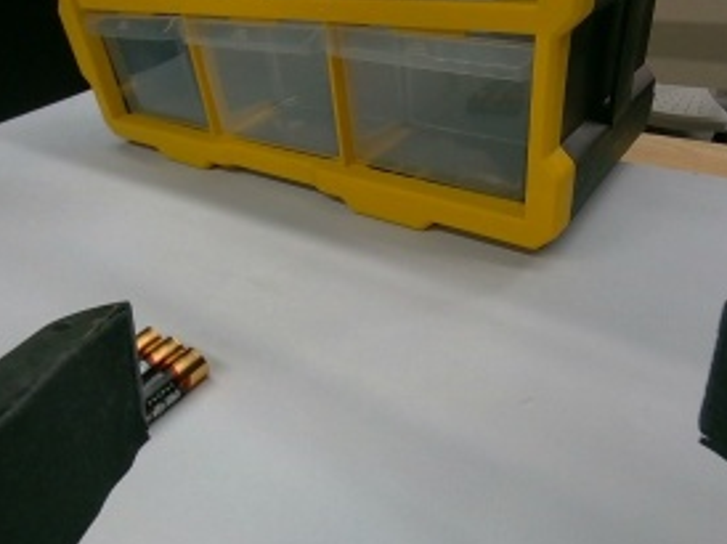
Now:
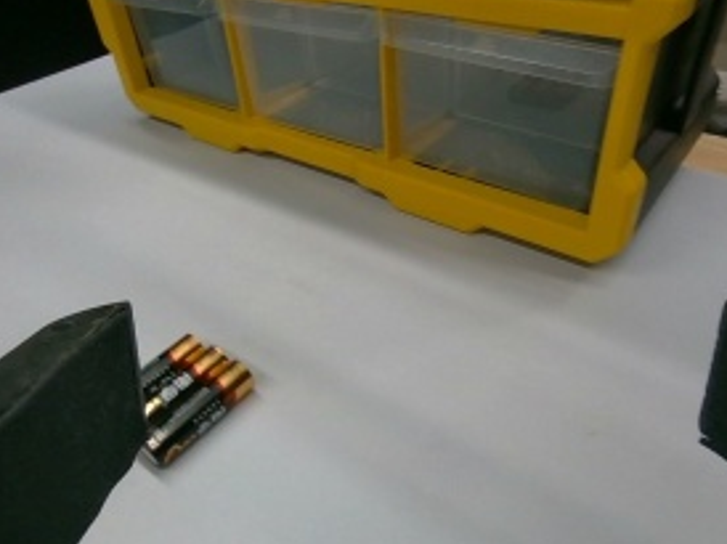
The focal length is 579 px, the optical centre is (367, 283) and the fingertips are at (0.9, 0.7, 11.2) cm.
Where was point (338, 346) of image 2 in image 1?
[292, 334]
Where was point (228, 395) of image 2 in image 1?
[183, 380]
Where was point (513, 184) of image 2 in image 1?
[461, 181]
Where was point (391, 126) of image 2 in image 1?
[344, 133]
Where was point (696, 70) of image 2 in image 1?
[618, 66]
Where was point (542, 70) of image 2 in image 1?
[472, 68]
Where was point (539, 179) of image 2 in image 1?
[486, 175]
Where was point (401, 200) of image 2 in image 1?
[359, 203]
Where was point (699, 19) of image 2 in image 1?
[617, 19]
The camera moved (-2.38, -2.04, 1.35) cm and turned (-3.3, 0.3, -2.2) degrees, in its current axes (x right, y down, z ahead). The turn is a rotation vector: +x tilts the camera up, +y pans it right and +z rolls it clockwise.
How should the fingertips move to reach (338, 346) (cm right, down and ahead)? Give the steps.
In image 1: (292, 334)
Lens distortion: small
Corrected for the turn = (292, 334) rotated by (3.3, -0.3, 2.2) degrees = (288, 298)
Disparity in x = 288 - 338 = -50 px
Pixels from centre = 288 - 367 = -79 px
Depth = (focal length * move right - pixels from centre * move ahead) / disparity = (579 * (-2.38) - (-79) * 1.35) / (-50) = (-1378.02 - (-106.65)) / (-50) = -1271.37 / (-50) = 25.4 cm
Right of the camera = (x - centre x) * depth / focal length = (338 - 367) * 25.4 / 579 = -1.3 cm
Down from the camera = (y - centre y) * depth / focal length = (346 - 283) * 25.4 / 579 = 2.8 cm
From the fingertips = (right, down, depth) - fingertips = (-1.3, 2.8, 25.4) - (0.9, 0.7, 11.2) = (-2.2, 2.1, 14.2) cm
Between the fingers? no
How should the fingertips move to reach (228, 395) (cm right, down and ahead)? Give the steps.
In image 1: (183, 380)
Lens distortion: small
Corrected for the turn = (183, 380) rotated by (3.3, -0.3, 2.2) degrees = (178, 339)
Disparity in y = 339 - 395 = -56 px
Pixels from centre = 339 - 283 = 56 px
Depth = (focal length * move down - pixels from centre * move ahead) / disparity = (579 * (-2.04) - 56 * 1.35) / (-56) = (-1181.16 - 75.6) / (-56) = -1256.76 / (-56) = 22.4 cm
Right of the camera = (x - centre x) * depth / focal length = (228 - 367) * 22.4 / 579 = -5.4 cm
Down from the camera = (y - centre y) * depth / focal length = (395 - 283) * 22.4 / 579 = 4.3 cm
From the fingertips = (right, down, depth) - fingertips = (-5.4, 4.3, 22.4) - (0.9, 0.7, 11.2) = (-6.3, 3.6, 11.2) cm
Between the fingers? no
